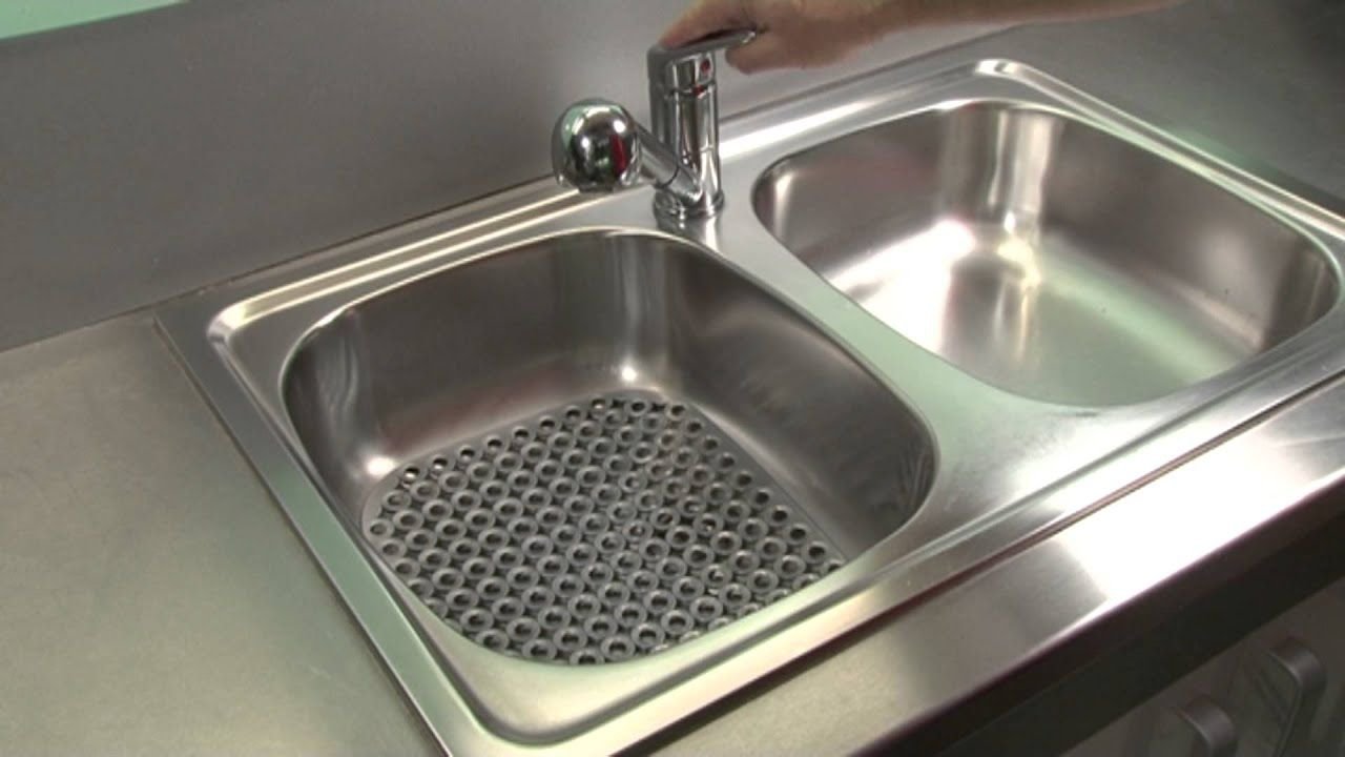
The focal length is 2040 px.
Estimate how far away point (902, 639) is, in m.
1.13
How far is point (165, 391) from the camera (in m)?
1.33
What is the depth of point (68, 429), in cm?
130.0
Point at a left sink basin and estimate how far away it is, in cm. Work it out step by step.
Location: (599, 453)
Edge pixels: (297, 436), (932, 474)
Size in pixels = √((932 - 297)² + (474 - 436)²) = 636 px
Actual size ≈ 44.1 cm
Depth = focal length × actual size / size in pixels = 2040 × 44.1 / 636 = 141.5 cm
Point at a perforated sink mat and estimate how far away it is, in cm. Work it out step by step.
Location: (594, 533)
Edge pixels: (364, 530), (820, 533)
Size in pixels = √((820 - 364)² + (533 - 530)²) = 456 px
Actual size ≈ 30.5 cm
Depth = focal length × actual size / size in pixels = 2040 × 30.5 / 456 = 136.4 cm
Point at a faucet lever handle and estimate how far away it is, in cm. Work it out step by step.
Location: (691, 60)
Edge pixels: (649, 78), (757, 33)
Size in pixels = √((757 - 649)² + (78 - 33)²) = 117 px
Actual size ≈ 7.9 cm
Depth = focal length × actual size / size in pixels = 2040 × 7.9 / 117 = 137.7 cm
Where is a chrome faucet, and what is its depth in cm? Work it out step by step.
Location: (662, 149)
Edge pixels: (576, 187), (753, 34)
Size in pixels = √((753 - 576)² + (187 - 34)²) = 234 px
Actual size ≈ 16.3 cm
Depth = focal length × actual size / size in pixels = 2040 × 16.3 / 234 = 142.1 cm
